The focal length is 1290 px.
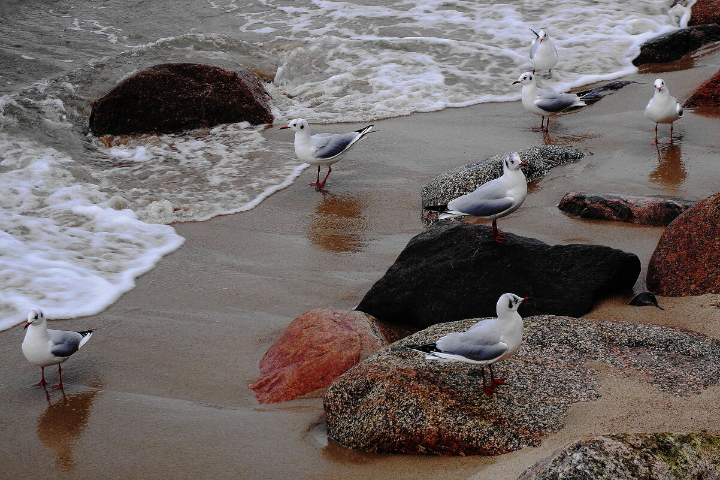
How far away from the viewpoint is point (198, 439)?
7258 mm

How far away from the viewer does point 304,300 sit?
1062 centimetres

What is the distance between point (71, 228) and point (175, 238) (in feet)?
3.89

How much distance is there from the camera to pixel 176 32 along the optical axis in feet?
89.9

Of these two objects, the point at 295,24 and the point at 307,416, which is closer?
the point at 307,416

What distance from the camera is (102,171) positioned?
54.2ft

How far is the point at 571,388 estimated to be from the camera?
21.7 feet

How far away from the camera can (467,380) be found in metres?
6.93

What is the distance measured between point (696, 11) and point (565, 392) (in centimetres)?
1949

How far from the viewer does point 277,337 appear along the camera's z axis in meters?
9.59

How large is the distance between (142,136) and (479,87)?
5.66 metres

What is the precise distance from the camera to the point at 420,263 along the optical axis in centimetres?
965

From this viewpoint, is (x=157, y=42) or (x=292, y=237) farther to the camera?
(x=157, y=42)

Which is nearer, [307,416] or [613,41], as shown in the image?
[307,416]

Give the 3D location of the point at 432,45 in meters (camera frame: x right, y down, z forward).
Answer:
(1.37, -3.66, 24.25)

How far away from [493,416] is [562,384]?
550 millimetres

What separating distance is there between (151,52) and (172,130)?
232 inches

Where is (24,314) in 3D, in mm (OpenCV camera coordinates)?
(-2745, 612, 10508)

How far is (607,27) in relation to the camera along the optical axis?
82.1 feet

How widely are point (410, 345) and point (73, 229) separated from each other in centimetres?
741

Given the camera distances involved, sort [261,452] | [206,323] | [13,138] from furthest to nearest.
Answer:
[13,138], [206,323], [261,452]

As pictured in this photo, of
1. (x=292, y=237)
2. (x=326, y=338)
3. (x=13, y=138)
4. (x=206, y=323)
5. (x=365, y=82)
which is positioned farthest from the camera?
(x=365, y=82)

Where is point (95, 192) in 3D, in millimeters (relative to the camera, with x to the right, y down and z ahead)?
(-3106, -556, 15094)
